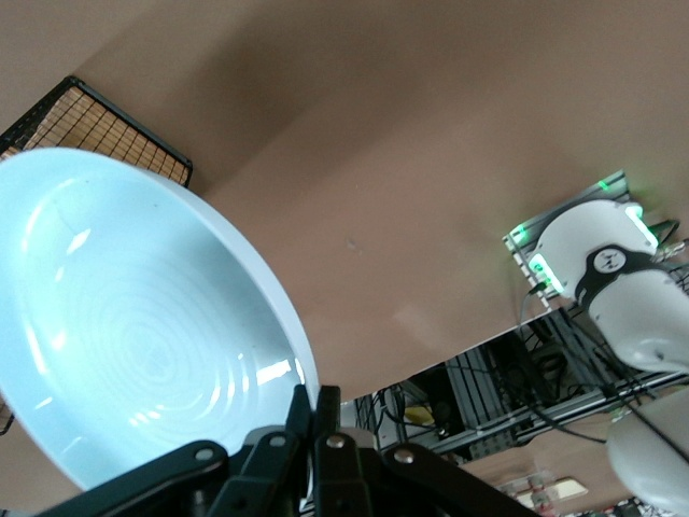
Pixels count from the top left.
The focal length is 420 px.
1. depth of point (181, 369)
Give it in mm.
~190mm.
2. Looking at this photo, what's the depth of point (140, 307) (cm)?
~18.3cm.
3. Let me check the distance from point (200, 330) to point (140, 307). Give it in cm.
~3.0cm.
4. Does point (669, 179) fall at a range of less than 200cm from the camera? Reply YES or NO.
YES.
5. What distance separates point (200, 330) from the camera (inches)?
~7.1in.
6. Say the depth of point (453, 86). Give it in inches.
~19.9in.
